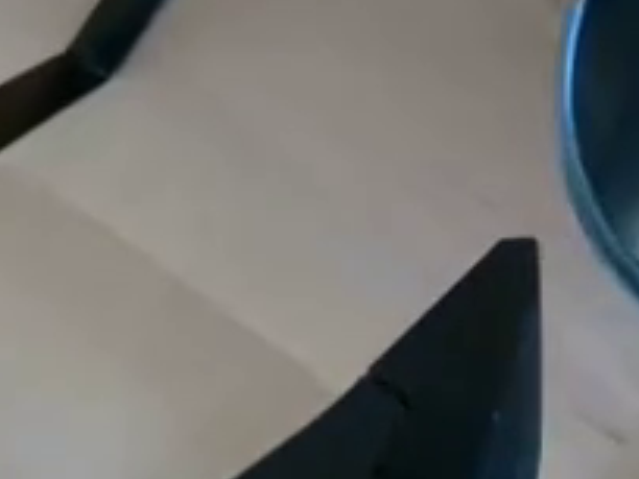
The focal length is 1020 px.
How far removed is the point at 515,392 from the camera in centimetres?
7.6

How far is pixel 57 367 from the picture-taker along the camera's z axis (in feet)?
0.82

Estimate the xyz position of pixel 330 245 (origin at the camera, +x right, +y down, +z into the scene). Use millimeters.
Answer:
(3, 1, 222)

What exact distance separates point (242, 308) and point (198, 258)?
0.048ft

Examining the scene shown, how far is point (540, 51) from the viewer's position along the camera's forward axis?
7.68 inches

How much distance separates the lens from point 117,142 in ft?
0.73

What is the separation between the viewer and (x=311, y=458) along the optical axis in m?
0.06

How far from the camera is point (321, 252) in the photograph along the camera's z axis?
22.3 centimetres

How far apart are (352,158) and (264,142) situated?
1.8 cm

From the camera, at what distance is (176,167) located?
222 mm

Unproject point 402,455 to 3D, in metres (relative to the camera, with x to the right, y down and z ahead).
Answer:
(0.005, 0.013, 0.063)

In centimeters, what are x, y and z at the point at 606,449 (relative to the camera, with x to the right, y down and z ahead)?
(6.6, 4.8, 23.0)

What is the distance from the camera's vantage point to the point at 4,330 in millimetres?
247

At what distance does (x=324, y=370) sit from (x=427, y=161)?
56 millimetres

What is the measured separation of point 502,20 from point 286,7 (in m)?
0.04

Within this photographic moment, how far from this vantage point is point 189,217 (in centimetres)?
22.6
